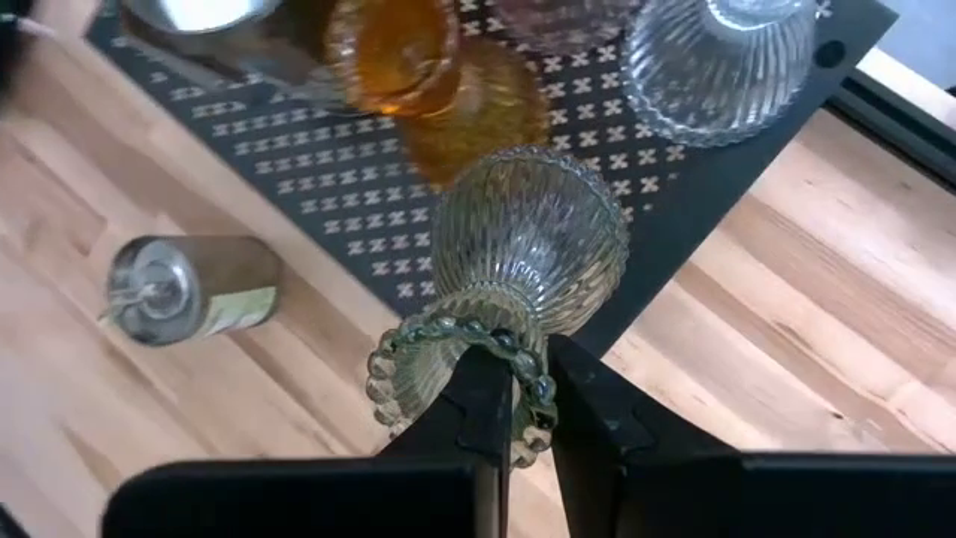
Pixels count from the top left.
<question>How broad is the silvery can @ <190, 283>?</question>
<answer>Roughly 0.069 metres.</answer>
